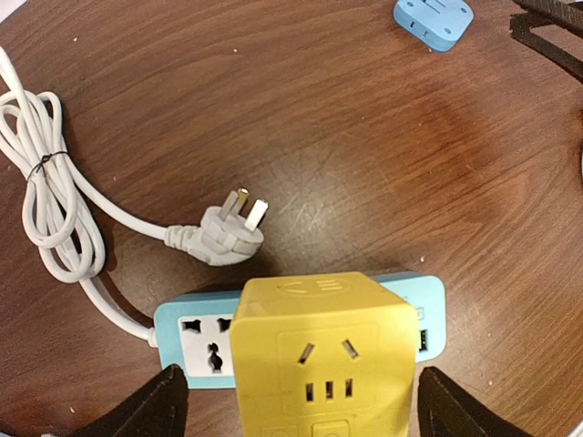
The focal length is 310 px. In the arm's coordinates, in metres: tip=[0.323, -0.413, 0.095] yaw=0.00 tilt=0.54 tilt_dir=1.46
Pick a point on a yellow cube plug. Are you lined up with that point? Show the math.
Yellow cube plug: pixel (319, 359)
Where the gripper would land: (302, 386)
Offset right in the image ≈ 0.005 m
Offset up in the image ≈ 0.012 m
Image right, in the arm's axes = (cos(yaw), sin(yaw)) = (cos(0.00), sin(0.00)) = (1.000, 0.000)
Image up, in the arm's axes = (-sin(yaw), cos(yaw)) = (0.000, 1.000)
Move = offset right · image right + offset up · image up = 0.005 · (1.000, 0.000) + 0.012 · (0.000, 1.000) = (0.005, 0.012) m
New position = tip + move = (0.323, -0.413) + (0.005, 0.012) = (0.328, -0.401) m
Length of the move = √(0.005² + 0.012²) = 0.013 m
Lined up (within 0.02 m)? 0.013 < 0.02, so yes
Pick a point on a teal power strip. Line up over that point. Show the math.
Teal power strip: pixel (196, 330)
Where the gripper would land: (302, 386)
Offset right in the image ≈ -0.052 m
Offset up in the image ≈ 0.005 m
Image right, in the arm's axes = (cos(yaw), sin(yaw)) = (cos(0.00), sin(0.00)) = (1.000, 0.000)
Image up, in the arm's axes = (-sin(yaw), cos(yaw)) = (0.000, 1.000)
Move = offset right · image right + offset up · image up = -0.052 · (1.000, 0.000) + 0.005 · (0.000, 1.000) = (-0.052, 0.005) m
New position = tip + move = (0.323, -0.413) + (-0.052, 0.005) = (0.271, -0.408) m
Length of the move = √((-0.052)² + 0.005²) = 0.052 m
Lined up before moving (within 0.02 m)? 0.052 ≥ 0.02, so no
